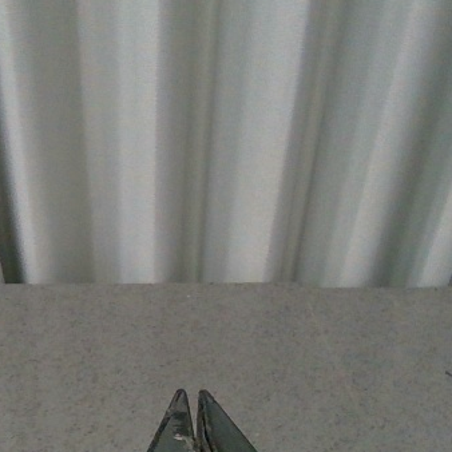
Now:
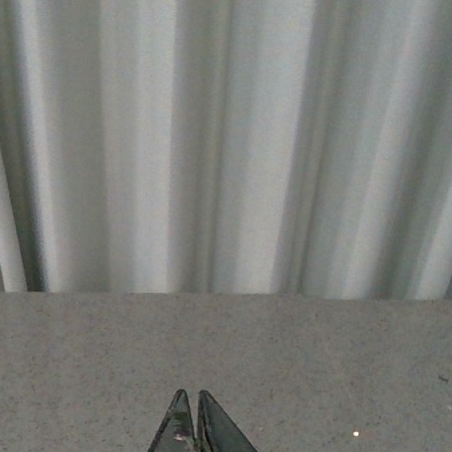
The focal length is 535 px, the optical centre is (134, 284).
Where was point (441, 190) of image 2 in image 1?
[447, 171]
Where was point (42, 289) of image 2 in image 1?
[20, 281]
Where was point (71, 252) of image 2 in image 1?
[50, 241]
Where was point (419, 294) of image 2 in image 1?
[422, 281]
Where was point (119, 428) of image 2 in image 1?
[103, 437]
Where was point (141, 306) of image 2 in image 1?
[126, 299]
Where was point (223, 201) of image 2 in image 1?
[214, 184]
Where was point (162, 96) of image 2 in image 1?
[146, 70]
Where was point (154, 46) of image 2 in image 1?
[136, 13]
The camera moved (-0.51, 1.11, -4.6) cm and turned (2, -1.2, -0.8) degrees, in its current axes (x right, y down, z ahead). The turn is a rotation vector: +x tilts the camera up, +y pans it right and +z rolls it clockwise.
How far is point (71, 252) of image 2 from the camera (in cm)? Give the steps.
Match in image 1: (50, 241)
Lens distortion: small
Corrected for the turn = (50, 241) rotated by (-2, 1.2, 0.8) degrees = (62, 259)
Parallax in x = 62 − 71 = -9 px, too small to triangulate
Depth by eye ≈ 68.3 cm
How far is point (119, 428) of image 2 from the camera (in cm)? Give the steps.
Match in image 1: (103, 437)
Lens distortion: small
Corrected for the turn = (103, 437) rotated by (-2, 1.2, 0.8) degrees = (112, 457)
Parallax in y = 457 − 428 = 29 px
Pixels from centre = 457 − 284 = 173 px
Depth = (focal length × move down − pixels from centre × move ahead) ÷ parallax = (535 × 1.11 − 173 × (-4.6)) ÷ 29 = (593.85 − (-795.8)) ÷ 29 = 1389.65 ÷ 29 = 47.9 cm
